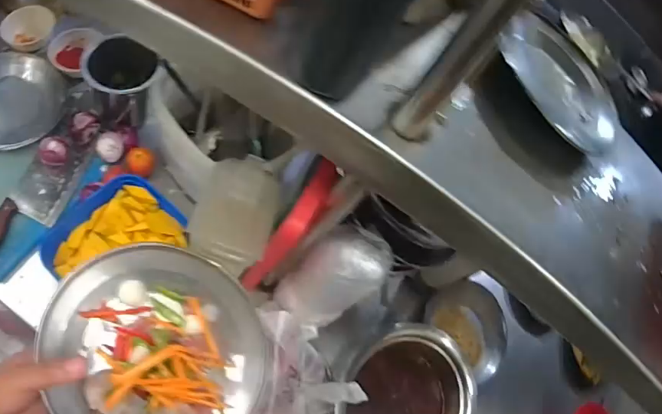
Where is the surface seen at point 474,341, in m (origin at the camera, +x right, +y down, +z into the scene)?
(0.294, 0.253, 0.869)

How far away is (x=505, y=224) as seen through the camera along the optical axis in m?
0.389

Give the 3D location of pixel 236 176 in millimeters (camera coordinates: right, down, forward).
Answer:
(-116, -38, 577)

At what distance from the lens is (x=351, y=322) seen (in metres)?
0.809

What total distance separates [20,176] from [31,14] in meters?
0.357

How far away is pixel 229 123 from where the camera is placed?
2.420 feet

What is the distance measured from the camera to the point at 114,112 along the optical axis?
73.2cm

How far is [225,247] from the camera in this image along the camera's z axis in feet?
1.833

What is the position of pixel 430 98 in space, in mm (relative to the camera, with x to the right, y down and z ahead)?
(78, -79, 345)

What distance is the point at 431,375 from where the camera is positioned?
78.4cm

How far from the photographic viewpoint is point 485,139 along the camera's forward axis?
42.4cm

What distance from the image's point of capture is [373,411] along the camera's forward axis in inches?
28.33

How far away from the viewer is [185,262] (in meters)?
0.407

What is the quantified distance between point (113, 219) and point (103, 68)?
11.18 inches
